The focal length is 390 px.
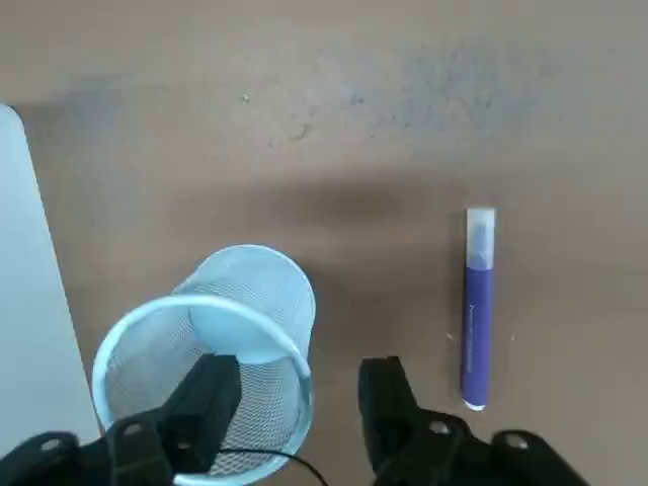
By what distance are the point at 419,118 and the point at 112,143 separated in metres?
0.177

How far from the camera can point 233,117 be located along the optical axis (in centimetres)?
22.1

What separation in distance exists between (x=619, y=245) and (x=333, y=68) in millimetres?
200

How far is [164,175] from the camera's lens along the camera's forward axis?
230mm

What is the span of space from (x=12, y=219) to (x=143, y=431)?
21.4 centimetres

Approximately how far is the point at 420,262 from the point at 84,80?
0.220 metres

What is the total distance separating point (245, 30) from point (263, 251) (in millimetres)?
123

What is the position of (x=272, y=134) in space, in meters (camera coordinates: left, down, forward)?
(0.031, -0.065, 0.223)

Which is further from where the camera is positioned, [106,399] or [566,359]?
[566,359]

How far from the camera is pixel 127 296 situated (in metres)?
0.249

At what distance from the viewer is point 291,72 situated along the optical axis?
0.215 m

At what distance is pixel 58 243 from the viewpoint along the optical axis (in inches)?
9.50

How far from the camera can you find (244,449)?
0.181m

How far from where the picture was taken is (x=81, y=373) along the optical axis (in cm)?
26.3

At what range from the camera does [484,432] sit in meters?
0.269

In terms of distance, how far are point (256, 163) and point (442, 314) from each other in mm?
148

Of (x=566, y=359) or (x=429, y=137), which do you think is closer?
(x=429, y=137)

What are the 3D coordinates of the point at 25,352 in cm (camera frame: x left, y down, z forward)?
(20.2, 7.1, 26.0)

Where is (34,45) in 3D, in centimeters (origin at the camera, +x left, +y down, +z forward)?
(16.1, -11.1, 21.4)

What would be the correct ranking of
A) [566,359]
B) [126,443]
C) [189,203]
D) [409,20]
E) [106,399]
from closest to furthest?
[126,443]
[106,399]
[409,20]
[189,203]
[566,359]

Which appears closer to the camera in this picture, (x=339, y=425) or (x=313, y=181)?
(x=313, y=181)

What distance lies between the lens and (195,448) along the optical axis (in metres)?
0.103

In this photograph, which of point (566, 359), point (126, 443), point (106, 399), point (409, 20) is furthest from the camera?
point (566, 359)
